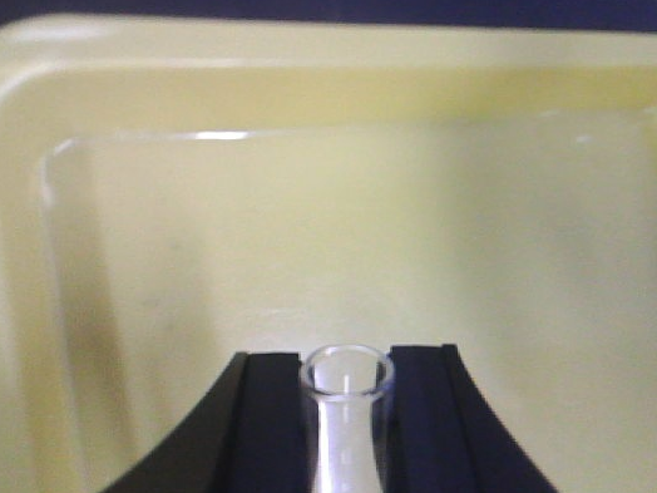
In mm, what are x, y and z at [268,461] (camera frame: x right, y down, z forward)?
(-8, 29, 85)

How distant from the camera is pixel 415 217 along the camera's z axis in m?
0.23

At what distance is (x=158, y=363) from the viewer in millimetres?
184

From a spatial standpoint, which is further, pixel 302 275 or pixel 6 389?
pixel 302 275

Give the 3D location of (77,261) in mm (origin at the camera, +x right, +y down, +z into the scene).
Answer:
(-72, 4, 179)

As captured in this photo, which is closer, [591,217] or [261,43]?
[261,43]

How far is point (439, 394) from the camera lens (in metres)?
0.10

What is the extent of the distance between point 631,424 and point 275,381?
206 millimetres

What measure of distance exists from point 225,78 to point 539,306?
150 mm

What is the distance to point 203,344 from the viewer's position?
0.19m

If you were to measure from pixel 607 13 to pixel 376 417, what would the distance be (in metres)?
0.27

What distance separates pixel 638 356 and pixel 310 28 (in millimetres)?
192

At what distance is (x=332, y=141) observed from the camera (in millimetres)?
217

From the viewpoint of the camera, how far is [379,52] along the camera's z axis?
7.68 inches

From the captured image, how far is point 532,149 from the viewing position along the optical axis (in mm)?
255

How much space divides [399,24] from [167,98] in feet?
0.35

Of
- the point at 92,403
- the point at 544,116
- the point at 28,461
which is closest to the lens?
the point at 28,461

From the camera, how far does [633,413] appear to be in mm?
254

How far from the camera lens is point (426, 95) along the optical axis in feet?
0.71

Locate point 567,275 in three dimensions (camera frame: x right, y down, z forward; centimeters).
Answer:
(9.8, 1.2, 25.3)

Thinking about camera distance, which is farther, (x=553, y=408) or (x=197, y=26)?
(x=553, y=408)

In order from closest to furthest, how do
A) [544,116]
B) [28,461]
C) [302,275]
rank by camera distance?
[28,461] < [302,275] < [544,116]

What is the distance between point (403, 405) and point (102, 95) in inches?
4.81
